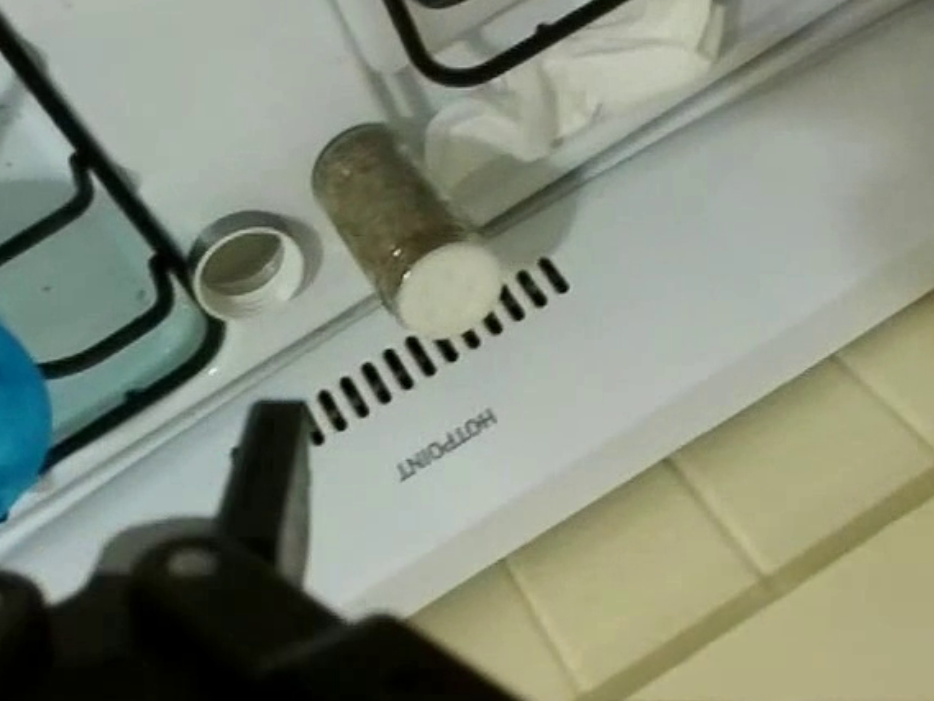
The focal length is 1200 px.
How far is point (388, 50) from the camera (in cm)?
44.9
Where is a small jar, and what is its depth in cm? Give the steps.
Position in the image: (432, 270)
Endpoints: (362, 268), (443, 199)
Span in the image = sqrt((443 - 362)**2 + (268 - 199)**2) = 106 px
True span ~ 3.8 cm
Distance = focal length * true span / span in the image = 1200 * 3.8 / 106 = 43.0 cm
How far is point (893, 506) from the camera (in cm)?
46.6
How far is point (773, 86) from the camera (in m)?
0.535
